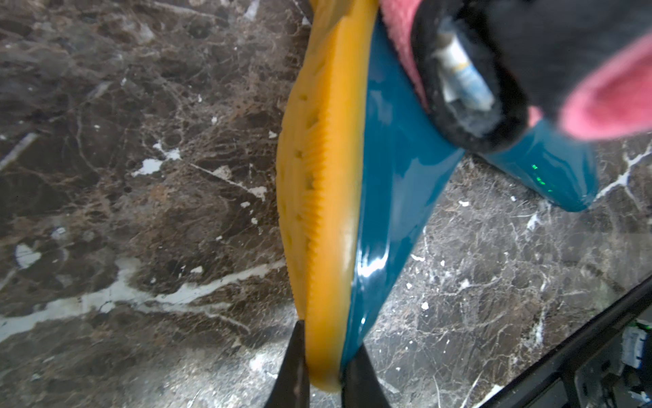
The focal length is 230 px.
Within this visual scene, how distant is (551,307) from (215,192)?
11.76 inches

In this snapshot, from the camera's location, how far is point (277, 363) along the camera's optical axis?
0.134m

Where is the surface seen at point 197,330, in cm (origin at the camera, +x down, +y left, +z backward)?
(6.4, 6.8, -12.3)

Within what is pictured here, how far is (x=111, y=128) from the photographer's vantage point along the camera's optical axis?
0.388ft

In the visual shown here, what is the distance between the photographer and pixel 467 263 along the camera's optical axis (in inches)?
7.17

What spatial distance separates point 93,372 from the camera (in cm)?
10.9

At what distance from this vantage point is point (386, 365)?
6.11 inches

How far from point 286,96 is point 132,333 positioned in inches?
5.88

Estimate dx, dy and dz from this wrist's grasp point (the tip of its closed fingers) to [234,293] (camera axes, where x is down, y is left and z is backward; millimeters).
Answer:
(-3, 51, -35)

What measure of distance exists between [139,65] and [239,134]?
0.060m

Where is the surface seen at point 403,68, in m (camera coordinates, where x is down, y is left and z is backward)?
(-0.036, -0.023, -0.065)

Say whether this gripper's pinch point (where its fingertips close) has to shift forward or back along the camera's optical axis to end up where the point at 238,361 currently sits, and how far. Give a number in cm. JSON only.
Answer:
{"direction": "forward", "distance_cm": 3.3}

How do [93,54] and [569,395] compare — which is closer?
[93,54]

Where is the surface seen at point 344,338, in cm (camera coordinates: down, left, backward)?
(3.4, -0.6, -6.2)

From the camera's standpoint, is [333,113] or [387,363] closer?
[333,113]

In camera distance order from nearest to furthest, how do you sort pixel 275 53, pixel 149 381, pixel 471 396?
pixel 149 381 < pixel 275 53 < pixel 471 396

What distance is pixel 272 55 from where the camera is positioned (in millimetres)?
146

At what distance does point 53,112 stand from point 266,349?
0.158 metres

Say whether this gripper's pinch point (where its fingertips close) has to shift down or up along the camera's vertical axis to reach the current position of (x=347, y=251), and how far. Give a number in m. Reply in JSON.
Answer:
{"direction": "up", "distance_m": 0.039}

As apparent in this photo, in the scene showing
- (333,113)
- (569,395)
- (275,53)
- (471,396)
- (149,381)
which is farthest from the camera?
(569,395)

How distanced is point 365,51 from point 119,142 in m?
0.131

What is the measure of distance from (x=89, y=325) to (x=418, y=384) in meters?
0.199

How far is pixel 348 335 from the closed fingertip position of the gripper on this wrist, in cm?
3.8

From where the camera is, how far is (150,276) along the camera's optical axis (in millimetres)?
119

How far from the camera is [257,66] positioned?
143 mm

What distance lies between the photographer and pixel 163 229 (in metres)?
0.122

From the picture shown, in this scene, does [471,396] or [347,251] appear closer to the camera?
[347,251]
